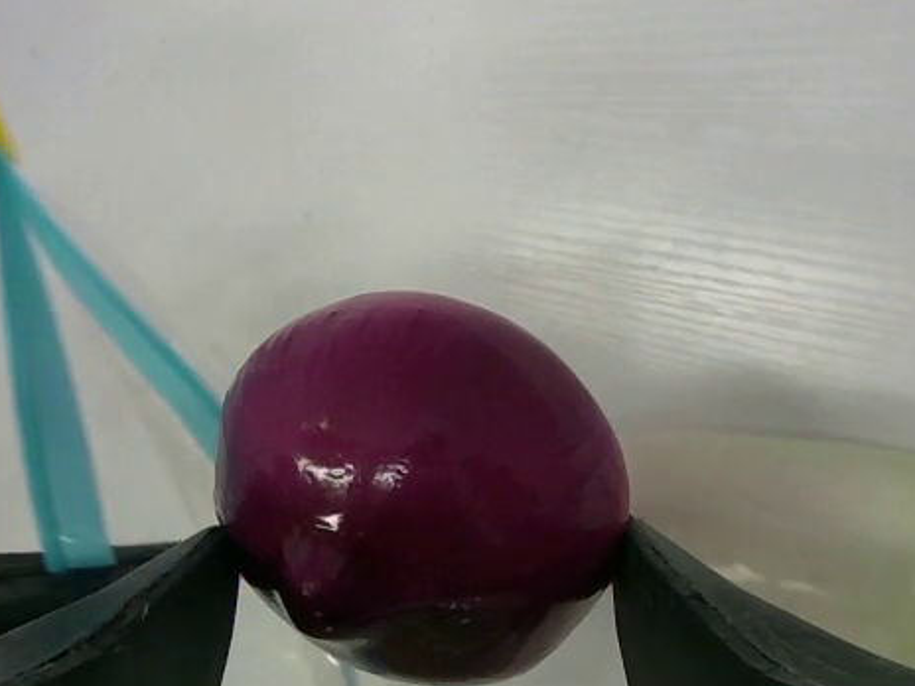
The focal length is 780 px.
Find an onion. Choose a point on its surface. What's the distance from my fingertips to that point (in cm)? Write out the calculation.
Where the fingertips would meet: at (426, 544), depth: about 14.9 cm
Onion: at (424, 487), depth: about 11.7 cm
Ahead = object depth - fingertip depth = 11.7 - 14.9 = -3.2 cm
Right of the fingertips: about 0.1 cm
Down from the fingertips: about -1.3 cm
Total distance = sqrt(ahead^2 + right^2 + down^2) = sqrt((-3.2)^2 + 0.1^2 + (-1.3)^2) = 3.5 cm
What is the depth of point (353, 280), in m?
0.32
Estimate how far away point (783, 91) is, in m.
0.23
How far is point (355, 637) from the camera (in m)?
0.12
